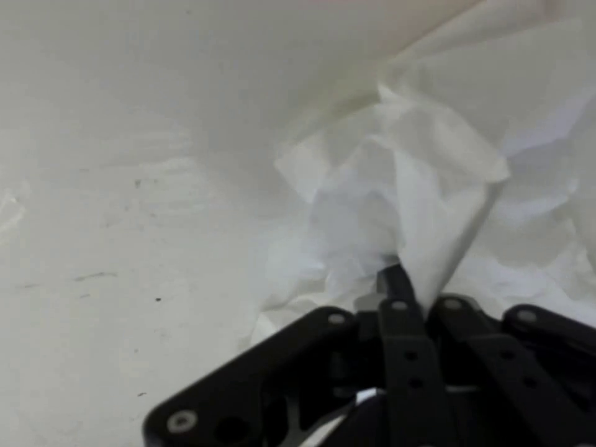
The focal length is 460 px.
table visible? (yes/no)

Yes.

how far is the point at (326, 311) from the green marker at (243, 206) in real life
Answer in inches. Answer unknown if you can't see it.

unknown

